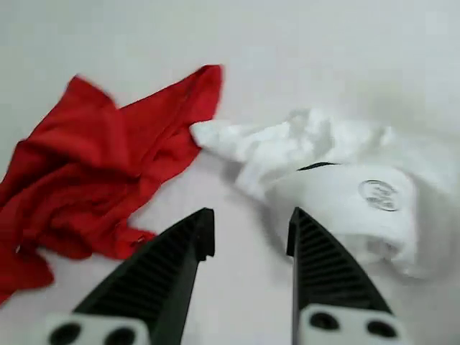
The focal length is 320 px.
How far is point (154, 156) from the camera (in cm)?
32.4
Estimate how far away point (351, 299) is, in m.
0.084
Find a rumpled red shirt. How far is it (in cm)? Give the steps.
Pixel: (101, 173)
Edge pixels: (24, 139), (144, 203)
Apparent size = sqrt((144 - 24)^2 + (203 - 139)^2) = 136 px
Physical size: about 12.6 cm
Depth = focal length * physical size / apparent size = 320 * 12.6 / 136 = 29.6 cm
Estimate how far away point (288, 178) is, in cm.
30.4
